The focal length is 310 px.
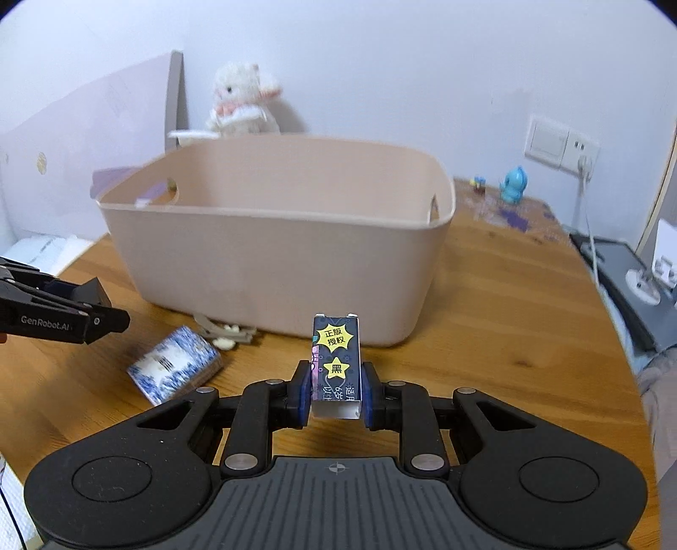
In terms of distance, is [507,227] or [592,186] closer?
[507,227]

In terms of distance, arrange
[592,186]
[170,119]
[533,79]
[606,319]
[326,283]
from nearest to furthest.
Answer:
[326,283] → [606,319] → [533,79] → [592,186] → [170,119]

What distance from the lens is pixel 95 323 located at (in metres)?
0.162

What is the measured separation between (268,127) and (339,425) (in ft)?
1.833

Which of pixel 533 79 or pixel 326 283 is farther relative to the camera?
pixel 533 79

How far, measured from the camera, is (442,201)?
0.781ft

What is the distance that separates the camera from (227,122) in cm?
49.5

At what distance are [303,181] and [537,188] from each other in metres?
0.512

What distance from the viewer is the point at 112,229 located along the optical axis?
206mm

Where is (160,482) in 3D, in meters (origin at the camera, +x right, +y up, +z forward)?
(-0.033, -0.035, 0.046)

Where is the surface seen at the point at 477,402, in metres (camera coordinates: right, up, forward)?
(0.041, -0.030, 0.083)

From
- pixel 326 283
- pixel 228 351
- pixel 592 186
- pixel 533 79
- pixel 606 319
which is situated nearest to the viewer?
pixel 326 283

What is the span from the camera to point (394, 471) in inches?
2.16

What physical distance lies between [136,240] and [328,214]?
23.1cm

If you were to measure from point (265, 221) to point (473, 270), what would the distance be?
26.2 centimetres

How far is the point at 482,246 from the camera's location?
0.385 m

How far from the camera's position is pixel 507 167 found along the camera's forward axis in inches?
21.29

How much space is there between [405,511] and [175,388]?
0.195 meters

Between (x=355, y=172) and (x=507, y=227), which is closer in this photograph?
(x=355, y=172)

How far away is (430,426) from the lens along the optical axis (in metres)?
0.071

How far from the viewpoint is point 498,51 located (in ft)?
1.299

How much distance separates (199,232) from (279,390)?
0.437 ft

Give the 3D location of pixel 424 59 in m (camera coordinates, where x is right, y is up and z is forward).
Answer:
(0.166, 0.449, 0.454)
